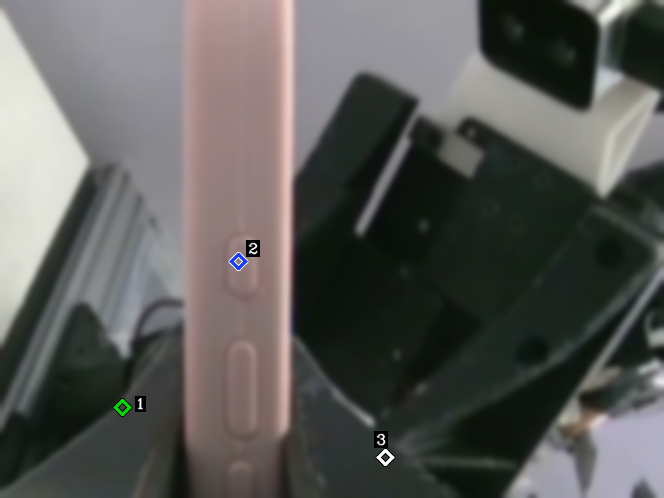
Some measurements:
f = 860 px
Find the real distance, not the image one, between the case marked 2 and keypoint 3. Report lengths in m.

Somewhere around 0.028 meters.

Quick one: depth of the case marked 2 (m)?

0.101 meters.

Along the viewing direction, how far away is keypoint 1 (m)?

0.104 meters, roughly.

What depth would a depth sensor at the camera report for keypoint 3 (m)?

0.092 meters from the camera.

